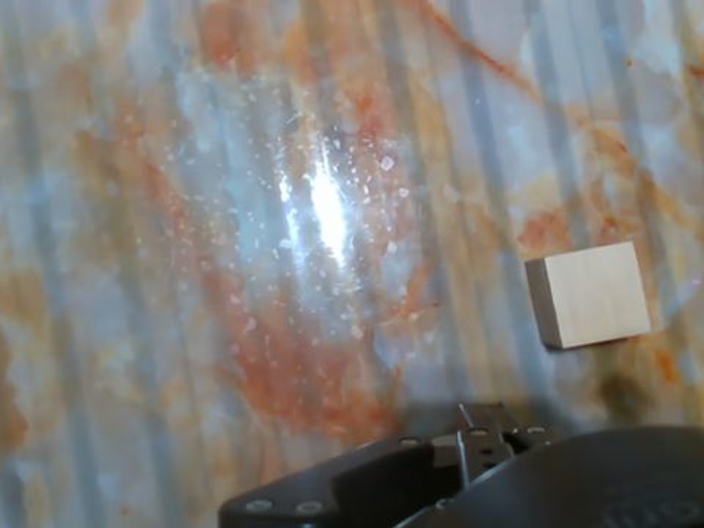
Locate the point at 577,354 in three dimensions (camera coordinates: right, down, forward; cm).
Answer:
(13.7, 5.5, 40.0)

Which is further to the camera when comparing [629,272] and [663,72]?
[663,72]

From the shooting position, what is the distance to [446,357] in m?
0.401

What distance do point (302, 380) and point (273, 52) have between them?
0.202 metres

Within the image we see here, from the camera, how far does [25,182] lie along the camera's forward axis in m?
0.409

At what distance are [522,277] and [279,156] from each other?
16.7cm

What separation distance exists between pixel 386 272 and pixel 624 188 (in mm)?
155

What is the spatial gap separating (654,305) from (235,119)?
0.921 feet

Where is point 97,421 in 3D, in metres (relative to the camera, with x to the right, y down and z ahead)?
(-0.151, 0.094, 0.400)

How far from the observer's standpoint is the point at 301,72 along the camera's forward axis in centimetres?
41.0

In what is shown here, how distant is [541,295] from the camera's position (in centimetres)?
37.6

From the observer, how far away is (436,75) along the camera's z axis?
0.409 m

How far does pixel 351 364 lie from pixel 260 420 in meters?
0.064

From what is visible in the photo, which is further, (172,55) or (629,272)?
(172,55)

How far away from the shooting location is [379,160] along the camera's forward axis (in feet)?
1.334

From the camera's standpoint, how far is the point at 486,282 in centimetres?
40.2

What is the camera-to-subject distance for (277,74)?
0.411 m

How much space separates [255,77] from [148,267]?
133 mm

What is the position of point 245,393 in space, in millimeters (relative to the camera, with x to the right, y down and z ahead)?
(-64, 78, 400)

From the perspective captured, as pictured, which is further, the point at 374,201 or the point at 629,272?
the point at 374,201

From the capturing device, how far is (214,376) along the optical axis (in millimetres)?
401
